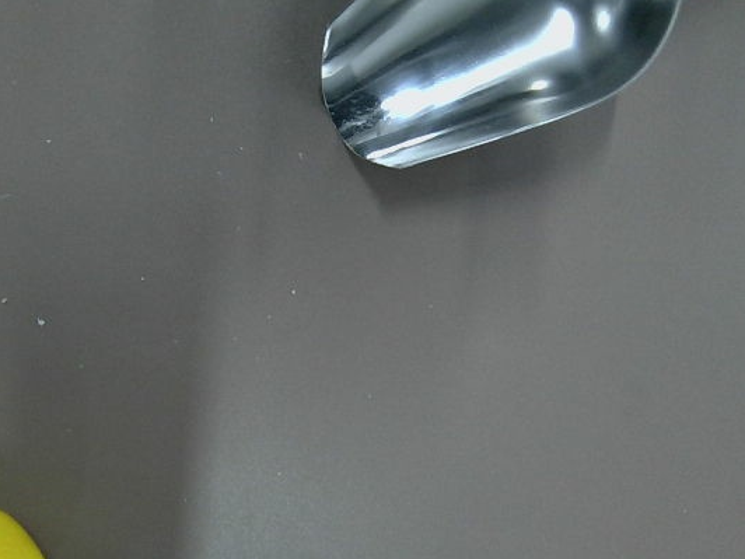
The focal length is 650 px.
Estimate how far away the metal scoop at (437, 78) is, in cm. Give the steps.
Actual size ≈ 13.2 cm
Endpoints: (321, 78), (635, 78)
Apparent size = 635 − 321 = 314 px
Depth = focal length × actual size ÷ apparent size = 650 × 13.2 ÷ 314 = 27.3 cm
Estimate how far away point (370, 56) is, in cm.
28.5
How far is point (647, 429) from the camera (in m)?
0.320
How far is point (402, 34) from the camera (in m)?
0.281
